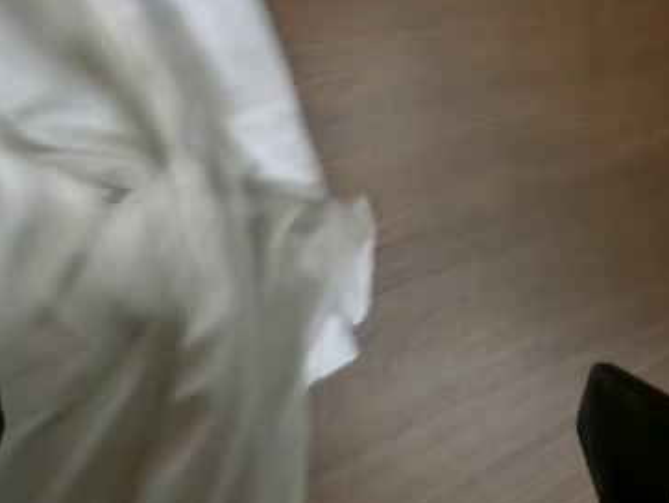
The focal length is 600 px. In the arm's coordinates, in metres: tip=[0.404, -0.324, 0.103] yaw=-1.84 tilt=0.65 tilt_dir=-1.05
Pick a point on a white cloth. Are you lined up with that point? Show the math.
White cloth: at (41, 17)
Going straight down, the gripper lands at: (132, 284)
Error right in the image ≈ -0.027 m
Error up in the image ≈ 0.080 m
Image right, in the arm's axes = (cos(yaw), sin(yaw)) = (cos(-1.84), sin(-1.84)) = (-0.266, -0.964)
Image up, in the arm's axes = (-sin(yaw), cos(yaw)) = (0.964, -0.266)
Move = error right × image right + error up × image up = -0.027 × (-0.266, -0.964) + 0.080 × (0.964, -0.266) = (0.084, 0.005) m
Goal = tip + move = (0.404, -0.324) + (0.084, 0.005) = (0.488, -0.319) m
Length of the move = √(0.084² + 0.005²) = 0.084 m
Lined up (within 0.02 m)? 0.084 ≥ 0.02, so no
